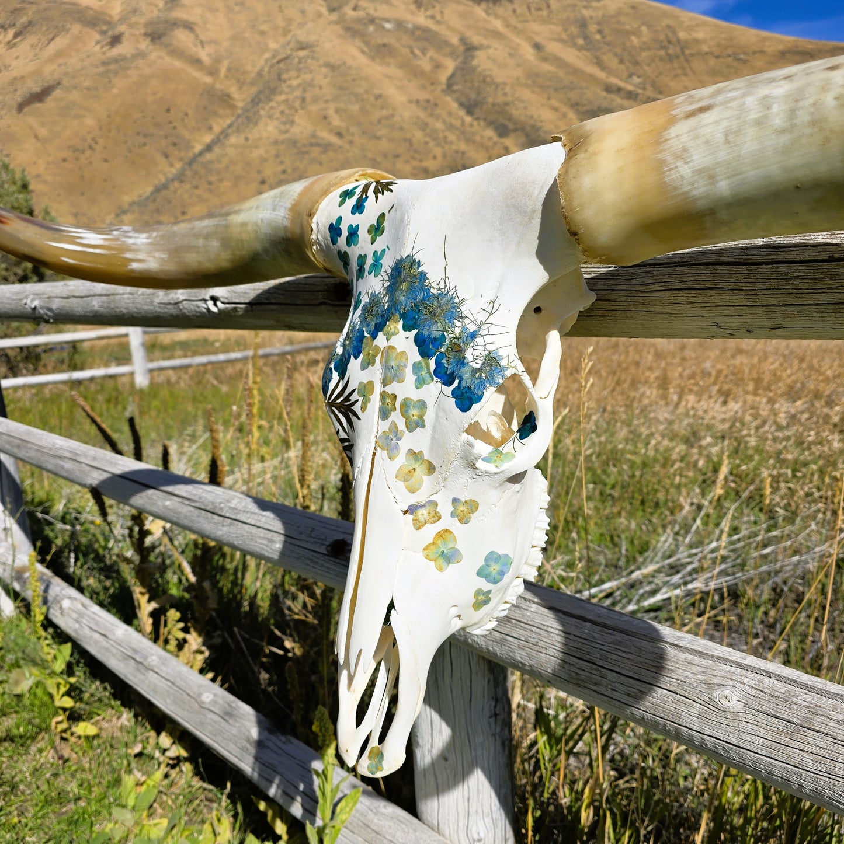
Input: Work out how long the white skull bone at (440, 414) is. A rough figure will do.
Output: 49 cm
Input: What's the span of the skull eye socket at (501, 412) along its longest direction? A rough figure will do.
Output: 6 cm
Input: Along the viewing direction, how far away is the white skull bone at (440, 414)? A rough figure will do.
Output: 67 cm
